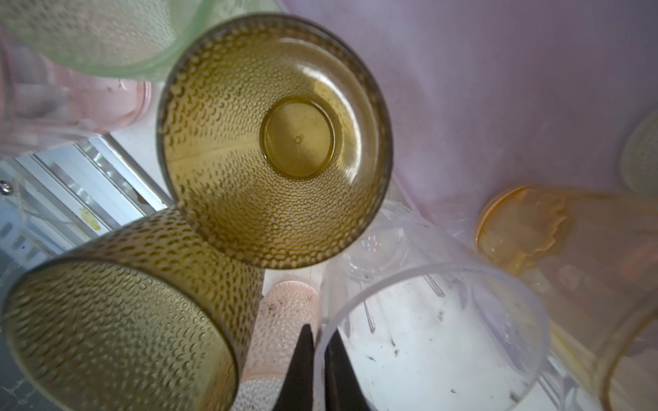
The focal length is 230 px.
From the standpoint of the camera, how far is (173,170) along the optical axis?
2.93 inches

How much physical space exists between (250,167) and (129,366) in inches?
3.98

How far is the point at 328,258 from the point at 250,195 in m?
0.06

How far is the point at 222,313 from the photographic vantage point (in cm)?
7.2

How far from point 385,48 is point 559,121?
0.11 m

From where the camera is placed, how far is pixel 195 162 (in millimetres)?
86

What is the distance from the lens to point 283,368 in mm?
104

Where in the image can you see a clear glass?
(445,266)

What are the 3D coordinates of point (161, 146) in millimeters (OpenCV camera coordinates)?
(-46, -16, 70)

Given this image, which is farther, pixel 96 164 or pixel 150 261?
pixel 96 164

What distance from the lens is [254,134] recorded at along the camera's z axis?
133mm

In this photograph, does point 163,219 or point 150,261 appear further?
point 163,219

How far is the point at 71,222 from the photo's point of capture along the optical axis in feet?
0.54

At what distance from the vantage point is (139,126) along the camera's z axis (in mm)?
145

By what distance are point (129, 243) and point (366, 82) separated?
0.09 meters

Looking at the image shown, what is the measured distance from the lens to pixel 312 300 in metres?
0.16

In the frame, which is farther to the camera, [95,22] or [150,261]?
[95,22]

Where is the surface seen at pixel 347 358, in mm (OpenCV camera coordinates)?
(10, 46, 73)
